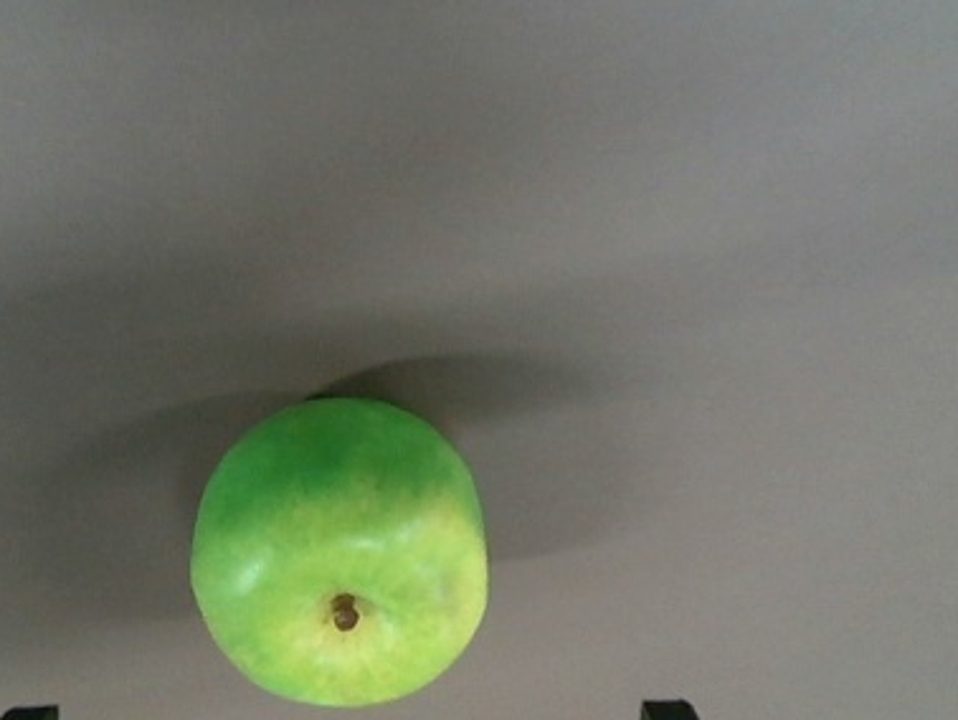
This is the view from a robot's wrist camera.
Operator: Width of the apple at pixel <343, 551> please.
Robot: Approx. 7.9 centimeters
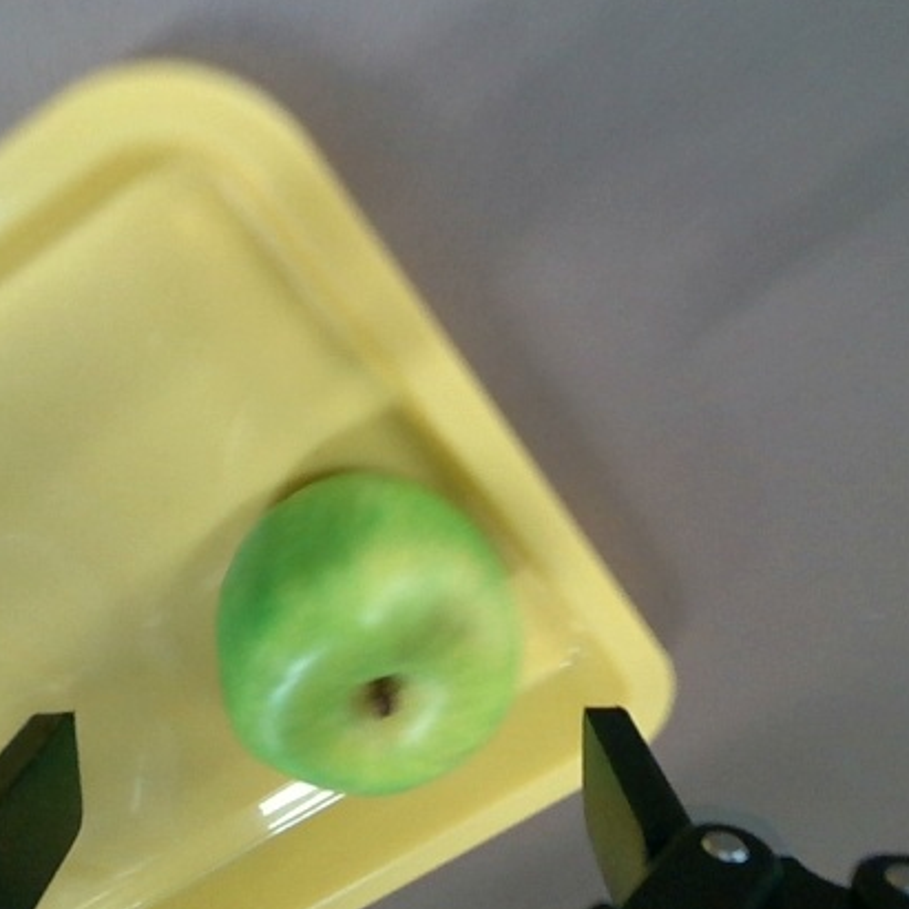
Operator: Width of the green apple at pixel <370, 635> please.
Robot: Approx. 8.0 centimeters
